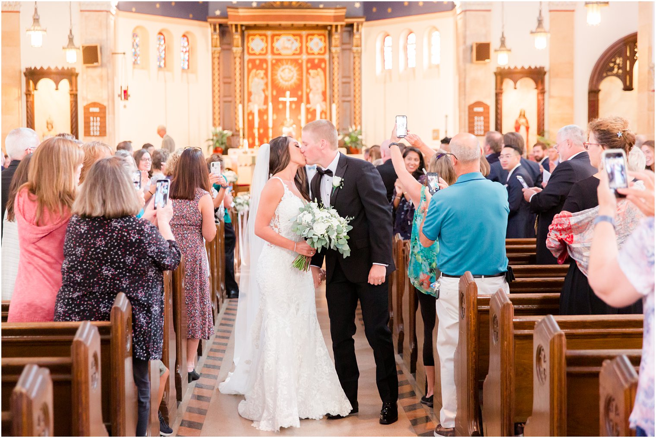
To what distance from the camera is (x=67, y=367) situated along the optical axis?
2.43 m

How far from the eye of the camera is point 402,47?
1652 cm

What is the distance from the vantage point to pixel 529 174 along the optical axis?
6.57m

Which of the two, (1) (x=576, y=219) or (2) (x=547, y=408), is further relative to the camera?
(1) (x=576, y=219)

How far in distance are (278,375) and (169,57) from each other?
13910 millimetres

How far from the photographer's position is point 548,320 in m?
2.34

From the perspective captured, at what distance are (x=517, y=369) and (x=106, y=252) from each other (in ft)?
6.23

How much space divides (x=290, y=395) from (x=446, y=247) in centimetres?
130

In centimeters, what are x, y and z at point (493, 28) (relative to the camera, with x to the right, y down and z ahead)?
(351, -405, 1370)

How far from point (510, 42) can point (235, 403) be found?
11.4 m

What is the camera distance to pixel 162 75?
16.2 metres

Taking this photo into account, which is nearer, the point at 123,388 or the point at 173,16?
the point at 123,388

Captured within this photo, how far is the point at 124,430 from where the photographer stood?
2770 mm

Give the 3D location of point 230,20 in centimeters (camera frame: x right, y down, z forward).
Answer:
(-241, -493, 1600)

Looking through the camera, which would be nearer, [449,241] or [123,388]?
[123,388]

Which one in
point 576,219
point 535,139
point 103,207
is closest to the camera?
point 103,207

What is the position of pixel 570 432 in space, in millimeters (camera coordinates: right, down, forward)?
(932, 821, 2480)

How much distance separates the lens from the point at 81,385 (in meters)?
2.24

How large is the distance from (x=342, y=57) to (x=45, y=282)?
14444 mm

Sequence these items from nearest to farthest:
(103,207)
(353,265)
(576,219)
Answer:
(103,207), (576,219), (353,265)

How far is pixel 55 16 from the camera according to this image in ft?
44.0

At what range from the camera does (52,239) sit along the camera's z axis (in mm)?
3113

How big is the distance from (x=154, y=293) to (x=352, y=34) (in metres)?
14.6
